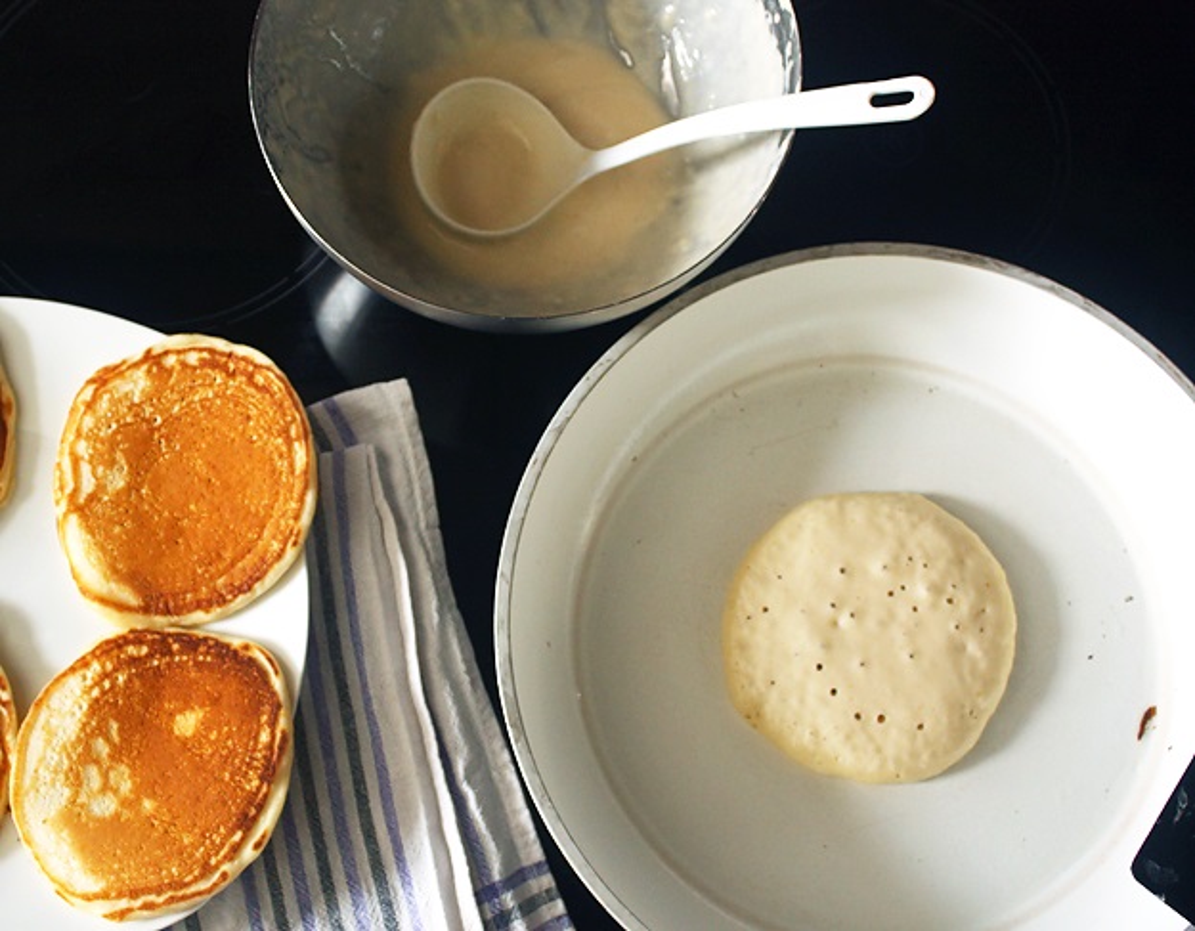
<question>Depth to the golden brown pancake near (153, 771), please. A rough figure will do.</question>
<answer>about 0.87 metres</answer>
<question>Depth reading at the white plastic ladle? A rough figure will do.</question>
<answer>about 0.95 metres</answer>
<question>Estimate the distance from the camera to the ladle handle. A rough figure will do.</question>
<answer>about 0.89 metres</answer>
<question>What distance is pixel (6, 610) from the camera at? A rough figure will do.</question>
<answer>about 0.90 metres</answer>
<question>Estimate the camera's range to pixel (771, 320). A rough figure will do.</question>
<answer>about 0.94 metres</answer>
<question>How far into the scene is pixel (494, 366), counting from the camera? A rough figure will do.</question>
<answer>about 0.95 metres</answer>
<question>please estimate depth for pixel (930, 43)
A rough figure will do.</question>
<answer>about 0.99 metres</answer>
